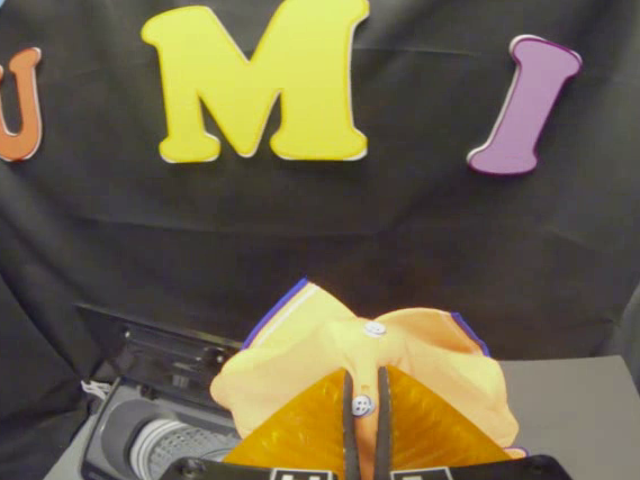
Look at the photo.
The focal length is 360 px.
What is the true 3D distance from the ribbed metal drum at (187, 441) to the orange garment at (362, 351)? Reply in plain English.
The ribbed metal drum at (187, 441) and the orange garment at (362, 351) are 62.5 cm apart.
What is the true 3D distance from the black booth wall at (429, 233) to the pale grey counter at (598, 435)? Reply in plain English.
The black booth wall at (429, 233) and the pale grey counter at (598, 435) are 53.4 cm apart.
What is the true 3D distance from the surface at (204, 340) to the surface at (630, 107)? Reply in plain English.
The surface at (204, 340) and the surface at (630, 107) are 78.4 cm apart.
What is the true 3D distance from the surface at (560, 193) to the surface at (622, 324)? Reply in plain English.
The surface at (560, 193) and the surface at (622, 324) are 43.8 cm apart.
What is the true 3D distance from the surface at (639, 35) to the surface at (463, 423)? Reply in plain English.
The surface at (639, 35) and the surface at (463, 423) are 70.3 cm apart.
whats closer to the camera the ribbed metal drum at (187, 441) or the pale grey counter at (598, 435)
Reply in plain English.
Checking the ribbed metal drum at (187, 441) against the pale grey counter at (598, 435), the one with less depth is the pale grey counter.
